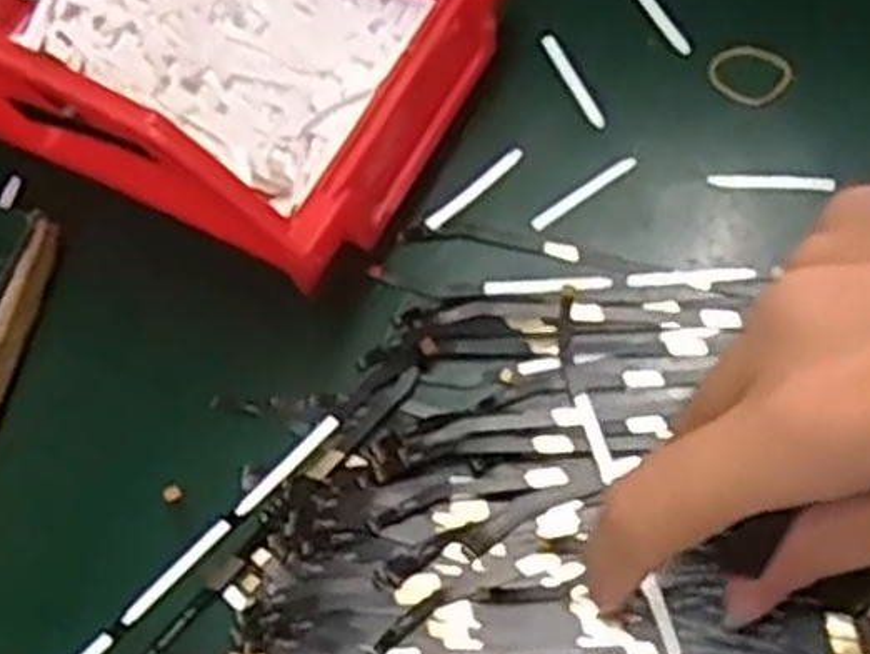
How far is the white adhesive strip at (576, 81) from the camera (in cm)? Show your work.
Edge pixels: (544, 34), (602, 129)
True size ≈ 3.0 cm
Size in pixels = √((602 - 544)² + (129 - 34)²) = 111 px
Focal length ≈ 1200 px
Depth = focal length × true size / size in pixels = 1200 × 3.0 / 111 = 32.4 cm
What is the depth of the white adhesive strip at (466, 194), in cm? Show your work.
Edge pixels: (427, 228), (521, 150)
True size ≈ 3.2 cm
Size in pixels = √((521 - 427)² + (228 - 150)²) = 122 px
Depth = focal length × true size / size in pixels = 1200 × 3.2 / 122 = 31.5 cm
